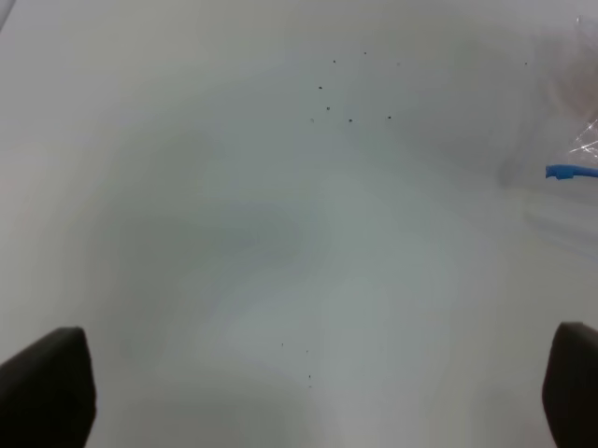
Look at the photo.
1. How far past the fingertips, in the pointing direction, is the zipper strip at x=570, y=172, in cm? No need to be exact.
Around 33 centimetres.
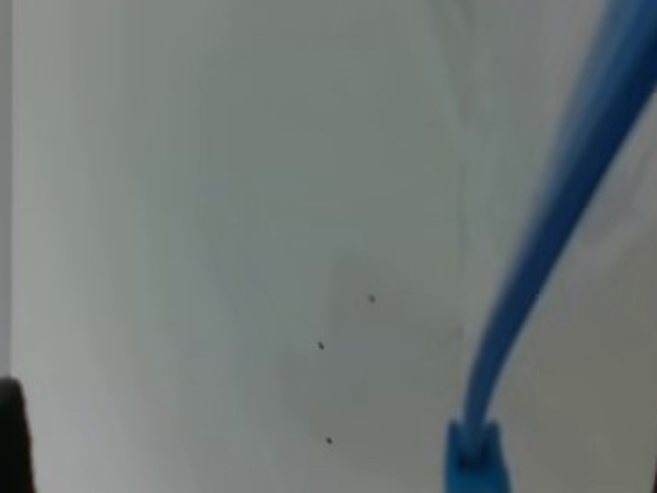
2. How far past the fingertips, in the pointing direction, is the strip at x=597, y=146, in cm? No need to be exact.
Around 9 centimetres.
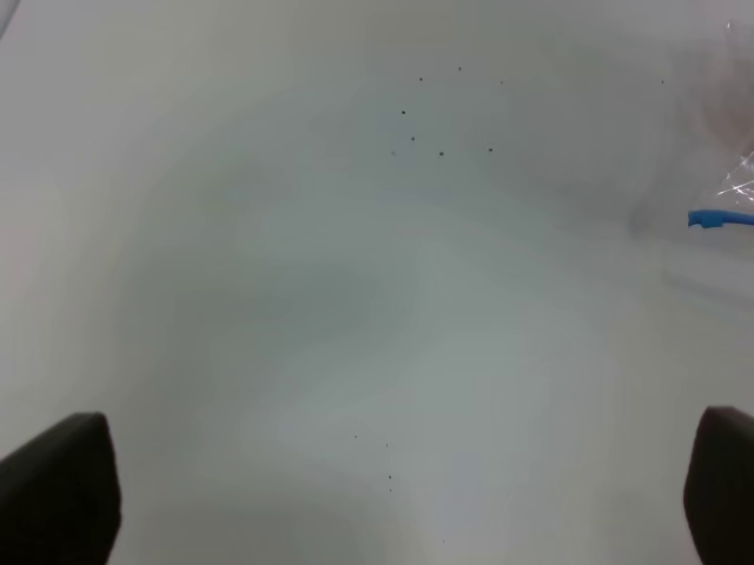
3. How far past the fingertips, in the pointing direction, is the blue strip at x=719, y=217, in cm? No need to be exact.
Around 33 centimetres.
